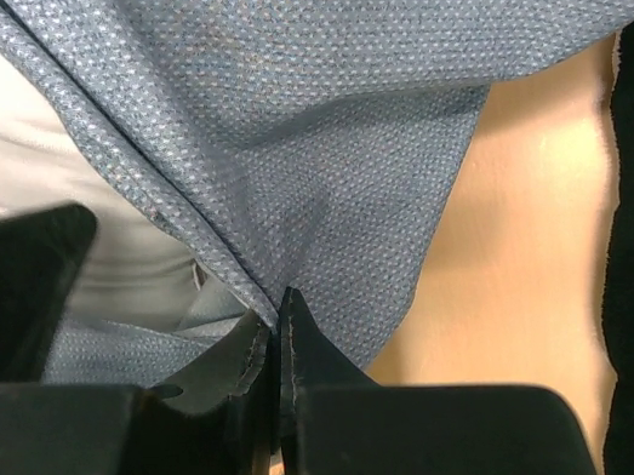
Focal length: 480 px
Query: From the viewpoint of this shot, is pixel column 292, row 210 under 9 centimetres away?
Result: no
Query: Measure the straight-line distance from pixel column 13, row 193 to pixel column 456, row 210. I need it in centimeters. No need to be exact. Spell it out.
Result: nineteen centimetres
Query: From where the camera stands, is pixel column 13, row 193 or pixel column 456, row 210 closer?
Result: pixel column 13, row 193
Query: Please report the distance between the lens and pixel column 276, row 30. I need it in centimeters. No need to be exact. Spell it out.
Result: twelve centimetres
